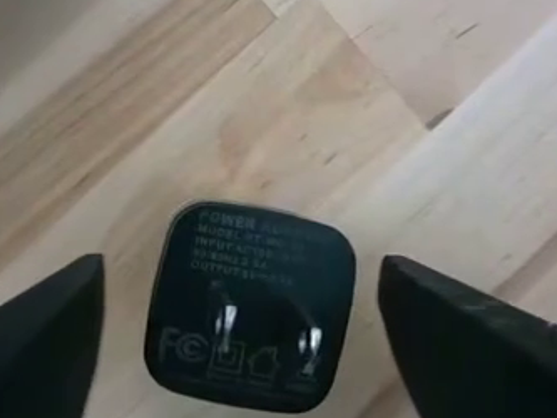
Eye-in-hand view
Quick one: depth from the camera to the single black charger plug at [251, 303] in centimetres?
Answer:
8.5
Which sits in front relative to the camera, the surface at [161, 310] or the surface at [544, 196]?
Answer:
surface at [161, 310]
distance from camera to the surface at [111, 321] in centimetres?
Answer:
12.0
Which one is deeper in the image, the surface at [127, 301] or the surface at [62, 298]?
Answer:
surface at [127, 301]
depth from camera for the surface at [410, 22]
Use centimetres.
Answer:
13.0
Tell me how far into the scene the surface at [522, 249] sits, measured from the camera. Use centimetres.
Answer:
13.7
